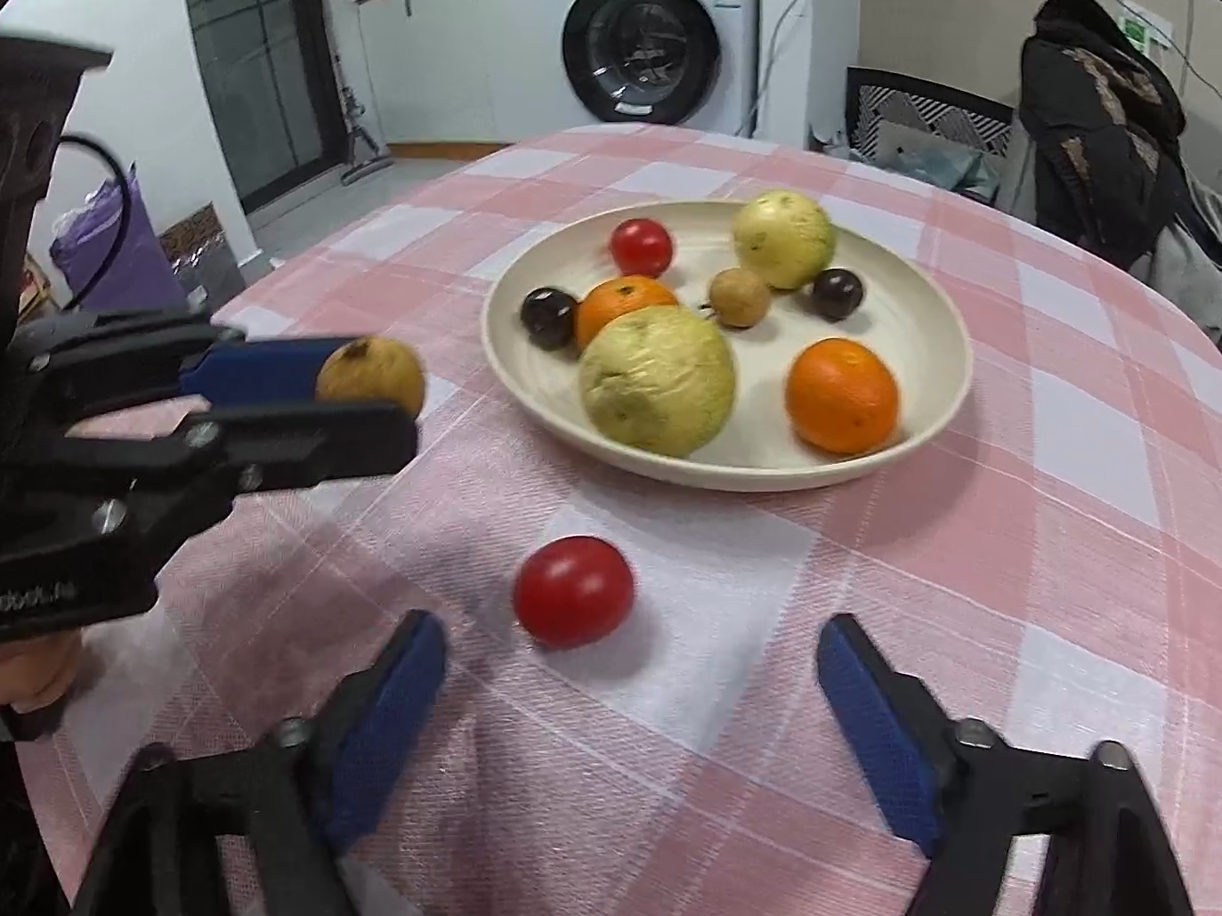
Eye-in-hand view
### If both were identical tools, which would look smaller to this wrist camera, the pale yellow fruit at (781, 239) or the loose red tomato at (574, 591)?
The pale yellow fruit.

### Would the claim 'the loose red tomato at (574, 591) sits to the left of the pale yellow fruit at (781, 239) from the camera's view' be a mistake?
No.

### Does the smaller tomato at (643, 245) fall short of being as far from the camera as the large wrinkled pale-green fruit at (657, 381)?
No.

